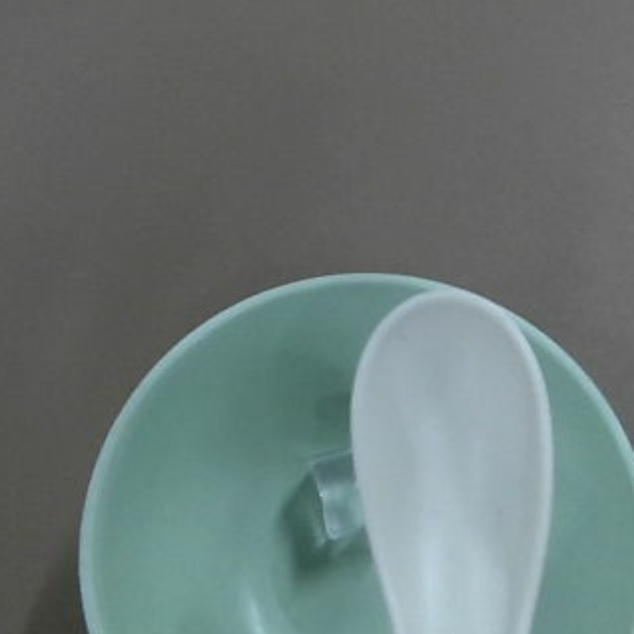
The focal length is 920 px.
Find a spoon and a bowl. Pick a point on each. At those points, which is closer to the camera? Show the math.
Spoon: pixel (451, 531), depth: about 17.8 cm
Bowl: pixel (146, 547), depth: about 23.9 cm
Compare the depths: 17.8 < 23.9
Answer: spoon
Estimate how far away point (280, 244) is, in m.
0.309
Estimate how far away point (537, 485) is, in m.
0.184
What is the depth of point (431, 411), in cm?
19.0
